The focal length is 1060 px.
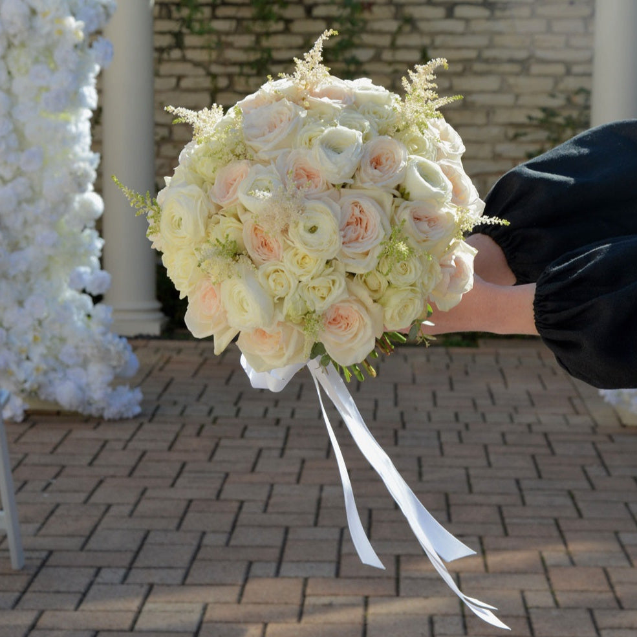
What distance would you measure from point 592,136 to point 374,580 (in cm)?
196

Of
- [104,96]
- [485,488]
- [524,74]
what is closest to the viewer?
[485,488]

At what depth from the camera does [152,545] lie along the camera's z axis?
390cm

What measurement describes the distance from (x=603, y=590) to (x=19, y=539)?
200 cm

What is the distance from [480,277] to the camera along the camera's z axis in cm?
207

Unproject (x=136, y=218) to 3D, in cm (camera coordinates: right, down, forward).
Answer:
(-123, -68, 715)

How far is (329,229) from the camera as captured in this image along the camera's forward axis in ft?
5.50

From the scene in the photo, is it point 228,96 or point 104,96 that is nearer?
point 104,96

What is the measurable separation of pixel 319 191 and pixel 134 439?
3636 mm

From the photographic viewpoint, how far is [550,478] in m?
4.64

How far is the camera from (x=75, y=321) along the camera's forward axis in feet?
17.4

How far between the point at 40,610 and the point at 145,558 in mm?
485

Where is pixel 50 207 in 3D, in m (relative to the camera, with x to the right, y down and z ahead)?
(-1.28, -0.53, 5.04)

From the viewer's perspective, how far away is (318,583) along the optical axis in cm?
358

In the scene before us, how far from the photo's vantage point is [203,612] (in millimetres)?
3377

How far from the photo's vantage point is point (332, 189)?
5.73ft

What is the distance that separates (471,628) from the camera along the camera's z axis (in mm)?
3270

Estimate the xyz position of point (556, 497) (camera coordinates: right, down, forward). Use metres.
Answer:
(0.99, 0.75, 4.41)

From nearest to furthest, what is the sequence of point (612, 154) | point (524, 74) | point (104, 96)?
point (612, 154) < point (104, 96) < point (524, 74)

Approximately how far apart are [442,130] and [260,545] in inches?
92.2

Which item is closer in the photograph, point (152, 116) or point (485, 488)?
point (485, 488)

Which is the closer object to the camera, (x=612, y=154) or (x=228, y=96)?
(x=612, y=154)

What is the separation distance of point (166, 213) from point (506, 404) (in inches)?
171
